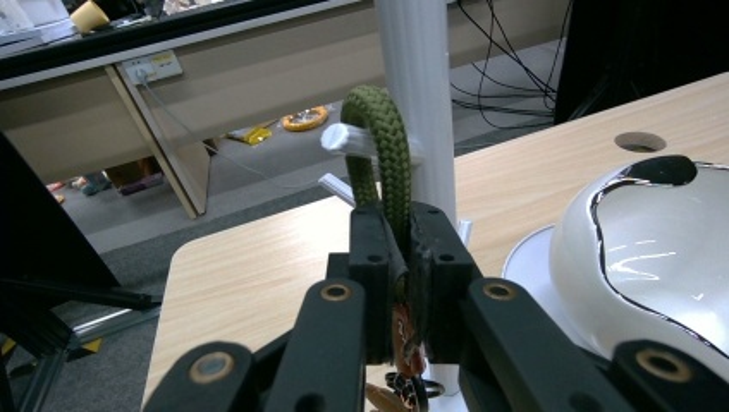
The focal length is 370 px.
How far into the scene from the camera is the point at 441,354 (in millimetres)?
83

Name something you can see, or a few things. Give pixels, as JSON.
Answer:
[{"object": "green braided cord", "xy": [384, 155]}, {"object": "short white peg", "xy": [344, 136]}]

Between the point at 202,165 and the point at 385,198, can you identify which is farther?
the point at 202,165

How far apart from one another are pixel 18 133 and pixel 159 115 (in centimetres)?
42.0

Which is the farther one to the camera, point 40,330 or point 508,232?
point 40,330

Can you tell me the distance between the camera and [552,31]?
1.727 meters

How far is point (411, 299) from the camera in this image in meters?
0.088

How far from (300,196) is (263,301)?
1276mm

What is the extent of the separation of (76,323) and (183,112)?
0.784 m

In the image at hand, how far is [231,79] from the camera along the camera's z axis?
1365 millimetres

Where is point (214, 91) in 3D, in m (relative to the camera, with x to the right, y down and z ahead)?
(-0.552, -0.422, 1.366)

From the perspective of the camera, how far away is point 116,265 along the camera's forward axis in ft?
4.616

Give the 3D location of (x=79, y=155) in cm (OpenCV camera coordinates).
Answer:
(-101.0, -18.2, 131.5)

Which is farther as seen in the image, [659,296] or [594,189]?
[659,296]

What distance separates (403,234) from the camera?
0.341 ft

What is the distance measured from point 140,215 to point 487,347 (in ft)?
6.249

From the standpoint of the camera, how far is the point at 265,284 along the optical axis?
0.354m

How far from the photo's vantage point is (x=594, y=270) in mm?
189
